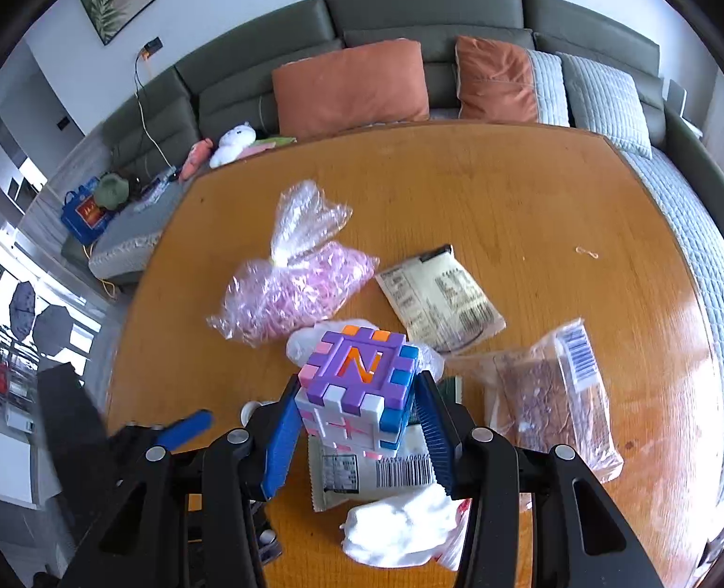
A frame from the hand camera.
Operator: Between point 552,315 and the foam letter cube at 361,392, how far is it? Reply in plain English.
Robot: Point 552,315 lies at a distance from the foam letter cube at 361,392 of about 0.187 metres.
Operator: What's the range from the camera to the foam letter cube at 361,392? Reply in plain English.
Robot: Relative to the camera, the foam letter cube at 361,392 sits at a depth of 0.098 metres.
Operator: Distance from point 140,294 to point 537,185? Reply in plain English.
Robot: A straight line from point 537,185 to point 140,294 would be 0.539 metres long.
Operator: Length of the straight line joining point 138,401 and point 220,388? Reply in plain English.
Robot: The distance separating point 138,401 and point 220,388 is roughly 0.136 metres.
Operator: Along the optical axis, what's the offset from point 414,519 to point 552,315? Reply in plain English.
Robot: The depth of point 552,315 minus the depth of point 414,519 comes out to 0.084 metres.
